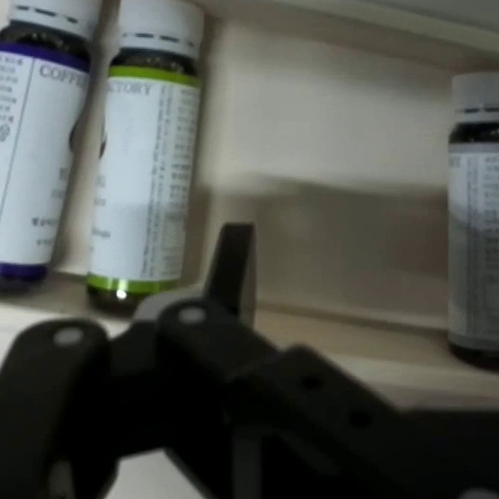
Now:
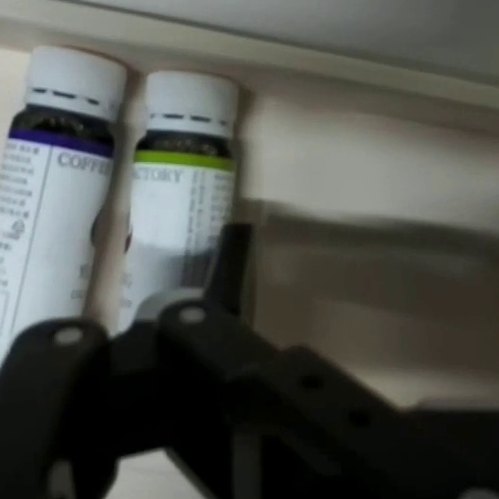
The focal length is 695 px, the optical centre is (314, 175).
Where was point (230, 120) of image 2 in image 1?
[197, 42]
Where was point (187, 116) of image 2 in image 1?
[157, 36]
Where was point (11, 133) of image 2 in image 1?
out of view
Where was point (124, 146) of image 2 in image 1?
[100, 62]
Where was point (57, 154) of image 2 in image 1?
[39, 66]
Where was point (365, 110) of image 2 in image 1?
[320, 38]
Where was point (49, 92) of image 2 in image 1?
[32, 9]
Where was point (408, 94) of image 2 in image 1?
[355, 22]
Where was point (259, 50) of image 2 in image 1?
out of view
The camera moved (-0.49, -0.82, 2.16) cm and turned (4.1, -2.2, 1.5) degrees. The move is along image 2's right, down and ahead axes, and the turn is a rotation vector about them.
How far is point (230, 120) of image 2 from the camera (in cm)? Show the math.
Match in image 1: (197, 42)
Lens distortion: small
With the camera's turn undone = (197, 42) rotated by (-4.1, 2.2, -1.5) degrees = (223, 96)
Disparity in y = 96 - 120 = -24 px
Pixels from centre = 96 - 175 = -79 px
Depth = (focal length * move down - pixels from centre * move ahead) / disparity = (695 * (-0.82) - (-79) * 2.16) / (-24) = (-569.9 - (-170.64)) / (-24) = -399.26 / (-24) = 16.6 cm
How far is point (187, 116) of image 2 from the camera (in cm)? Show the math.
Match in image 1: (157, 36)
Lens distortion: small
With the camera's turn undone = (157, 36) rotated by (-4.1, 2.2, -1.5) degrees = (184, 92)
Disparity in y = 92 - 116 = -24 px
Pixels from centre = 92 - 175 = -83 px
Depth = (focal length * move down - pixels from centre * move ahead) / disparity = (695 * (-0.82) - (-83) * 2.16) / (-24) = (-569.9 - (-179.28)) / (-24) = -390.62 / (-24) = 16.3 cm
